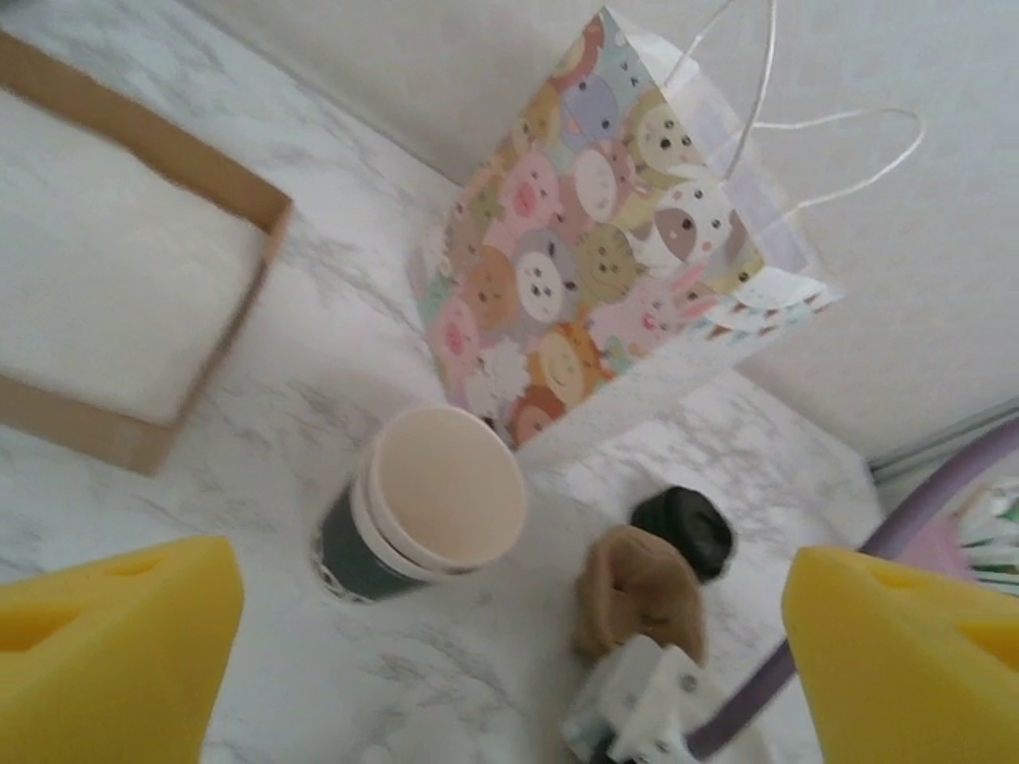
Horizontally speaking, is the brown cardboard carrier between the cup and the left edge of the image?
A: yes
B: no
A: yes

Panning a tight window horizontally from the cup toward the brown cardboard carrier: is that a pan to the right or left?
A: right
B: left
B: left

